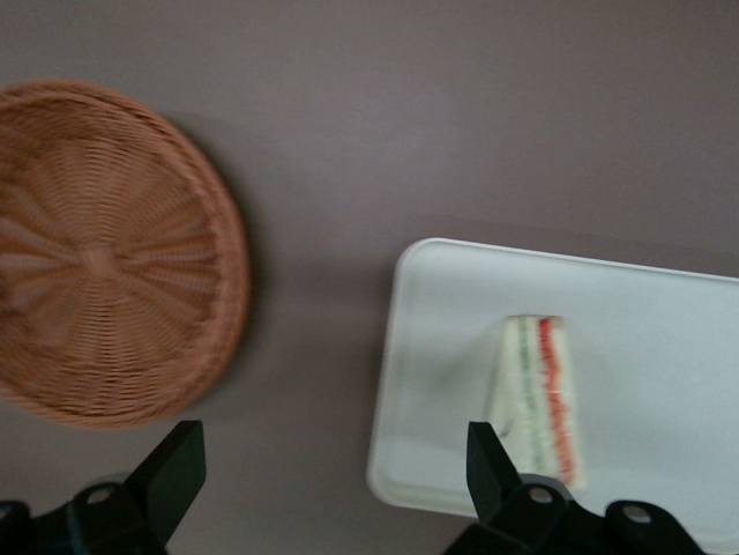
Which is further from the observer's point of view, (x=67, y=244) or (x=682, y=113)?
(x=67, y=244)

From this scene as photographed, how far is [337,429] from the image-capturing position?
1.437 ft

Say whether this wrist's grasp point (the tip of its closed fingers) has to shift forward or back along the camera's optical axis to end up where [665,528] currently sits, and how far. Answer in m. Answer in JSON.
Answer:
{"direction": "back", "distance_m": 0.073}

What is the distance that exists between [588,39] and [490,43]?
0.255ft

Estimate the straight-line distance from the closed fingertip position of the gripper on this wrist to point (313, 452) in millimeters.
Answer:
307

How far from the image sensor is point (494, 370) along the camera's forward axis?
0.415 m

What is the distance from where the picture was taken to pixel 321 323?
417 millimetres

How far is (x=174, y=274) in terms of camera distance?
408mm

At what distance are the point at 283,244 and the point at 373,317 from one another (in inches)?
4.14

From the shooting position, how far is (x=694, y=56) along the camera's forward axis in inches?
13.97

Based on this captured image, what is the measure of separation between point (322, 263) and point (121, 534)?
0.326 metres

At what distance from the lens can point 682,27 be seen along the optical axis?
0.351 m

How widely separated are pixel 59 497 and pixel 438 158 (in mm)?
520

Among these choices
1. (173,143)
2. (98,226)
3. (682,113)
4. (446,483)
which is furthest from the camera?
(446,483)

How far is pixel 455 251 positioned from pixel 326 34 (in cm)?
21.2

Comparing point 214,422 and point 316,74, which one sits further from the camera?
point 214,422

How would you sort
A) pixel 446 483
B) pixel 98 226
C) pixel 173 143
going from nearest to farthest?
pixel 173 143, pixel 98 226, pixel 446 483

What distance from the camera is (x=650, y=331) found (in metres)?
0.398

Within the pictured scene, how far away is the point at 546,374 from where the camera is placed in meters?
0.365

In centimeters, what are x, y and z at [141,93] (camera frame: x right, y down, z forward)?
(-20.1, -16.6, 38.7)

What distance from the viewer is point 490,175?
0.383 m

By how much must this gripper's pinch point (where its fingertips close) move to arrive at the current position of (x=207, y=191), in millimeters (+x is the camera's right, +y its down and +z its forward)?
(-115, -123, 180)

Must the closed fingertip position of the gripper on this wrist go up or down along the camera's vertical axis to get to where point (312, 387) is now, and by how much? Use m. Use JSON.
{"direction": "down", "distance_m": 0.048}

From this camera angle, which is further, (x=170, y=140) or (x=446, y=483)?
(x=446, y=483)

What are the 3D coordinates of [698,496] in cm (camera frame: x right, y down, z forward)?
(31.0, 20.3, 42.5)

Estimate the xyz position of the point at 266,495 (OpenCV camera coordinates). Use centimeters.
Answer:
(-10.9, 21.7, 45.7)

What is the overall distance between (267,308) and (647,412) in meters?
0.366
